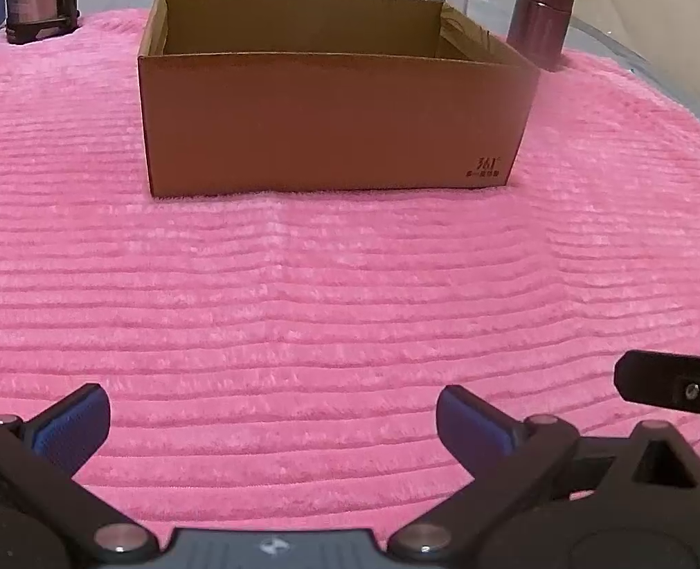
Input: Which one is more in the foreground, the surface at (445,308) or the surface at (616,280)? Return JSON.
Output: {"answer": "surface at (445,308)"}
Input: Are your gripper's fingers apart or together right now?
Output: Apart, so it's open
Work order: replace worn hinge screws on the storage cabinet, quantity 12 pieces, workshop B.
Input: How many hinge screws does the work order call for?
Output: The work order calls for 12 pieces.
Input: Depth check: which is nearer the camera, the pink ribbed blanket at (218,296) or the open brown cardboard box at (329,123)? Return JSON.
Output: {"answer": "pink ribbed blanket"}
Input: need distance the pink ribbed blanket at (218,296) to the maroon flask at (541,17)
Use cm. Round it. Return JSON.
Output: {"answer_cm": 83}
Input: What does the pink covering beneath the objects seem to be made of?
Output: It seems to be made of soft, plush fabric.
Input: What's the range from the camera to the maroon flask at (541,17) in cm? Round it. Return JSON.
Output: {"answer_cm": 82}
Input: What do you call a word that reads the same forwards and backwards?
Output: A palindrome
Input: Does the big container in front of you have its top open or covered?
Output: Open at the top
